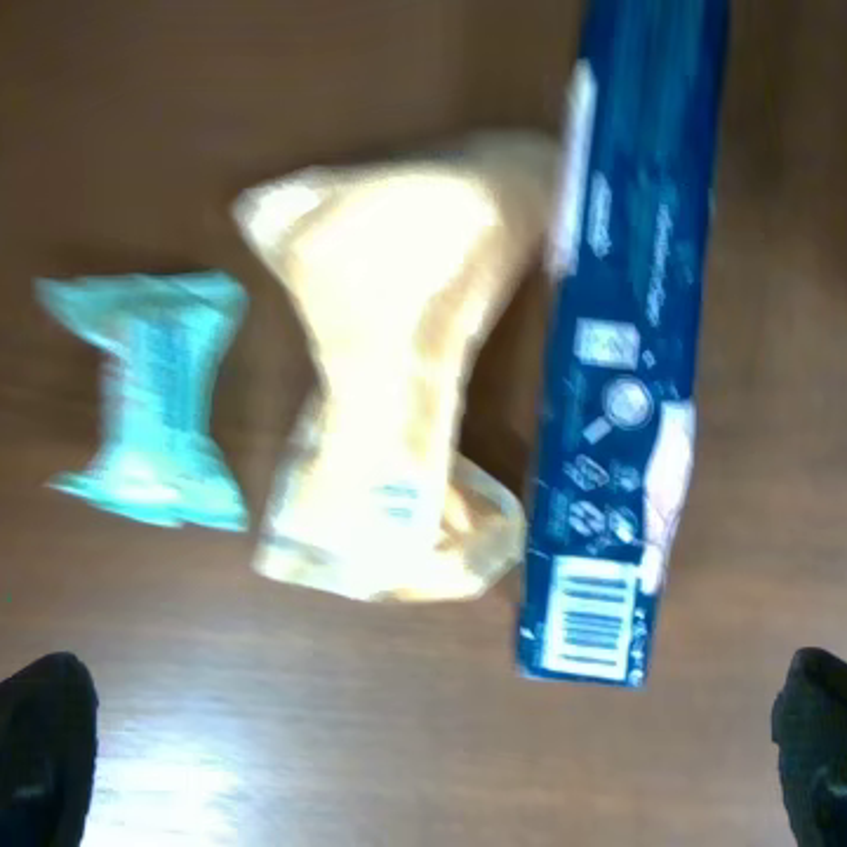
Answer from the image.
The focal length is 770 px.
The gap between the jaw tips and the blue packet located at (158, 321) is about 11.6 in.
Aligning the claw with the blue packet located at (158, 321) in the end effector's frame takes 5.5 in left and 1.4 in down.
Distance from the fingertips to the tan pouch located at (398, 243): 10.6 in.
